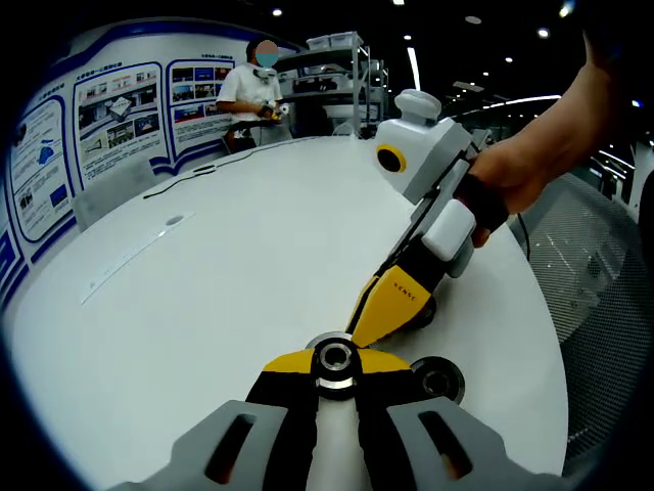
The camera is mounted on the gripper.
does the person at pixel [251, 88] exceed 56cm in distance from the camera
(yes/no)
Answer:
Yes.
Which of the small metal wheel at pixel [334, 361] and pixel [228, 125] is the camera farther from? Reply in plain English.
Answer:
The more distant is pixel [228, 125].
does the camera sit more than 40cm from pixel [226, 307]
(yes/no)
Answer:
No.
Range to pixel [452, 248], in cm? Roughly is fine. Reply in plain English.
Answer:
11cm.
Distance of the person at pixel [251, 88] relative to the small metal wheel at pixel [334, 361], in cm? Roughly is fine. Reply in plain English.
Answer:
Around 159cm.
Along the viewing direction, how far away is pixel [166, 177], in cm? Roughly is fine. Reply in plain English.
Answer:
162cm or so.
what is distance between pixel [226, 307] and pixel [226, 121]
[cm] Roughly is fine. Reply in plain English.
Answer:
About 269cm apart.
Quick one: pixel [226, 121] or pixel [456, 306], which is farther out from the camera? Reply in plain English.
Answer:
pixel [226, 121]
